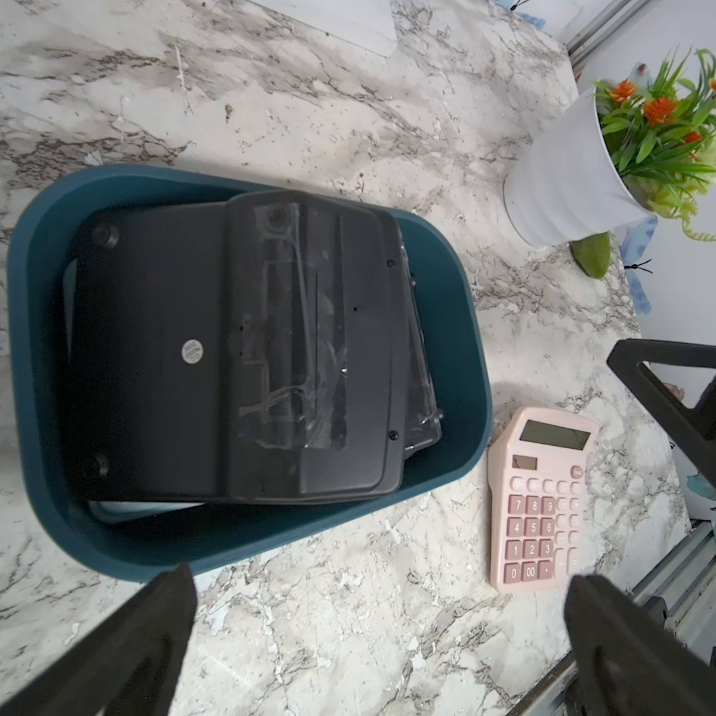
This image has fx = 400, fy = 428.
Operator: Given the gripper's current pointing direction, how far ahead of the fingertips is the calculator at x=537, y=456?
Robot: About 21.8 cm, forward only.
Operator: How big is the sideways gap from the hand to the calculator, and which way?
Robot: Roughly 14.0 cm to the right for the calculator.
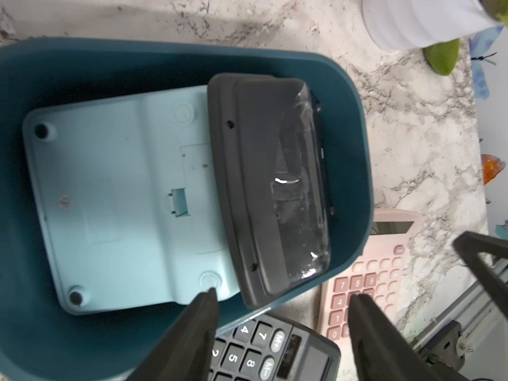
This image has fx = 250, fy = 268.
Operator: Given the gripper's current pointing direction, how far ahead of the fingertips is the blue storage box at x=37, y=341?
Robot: About 1.0 cm, forward only.
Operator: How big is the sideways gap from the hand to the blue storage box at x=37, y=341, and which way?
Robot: Roughly 12.1 cm to the left for the blue storage box at x=37, y=341.
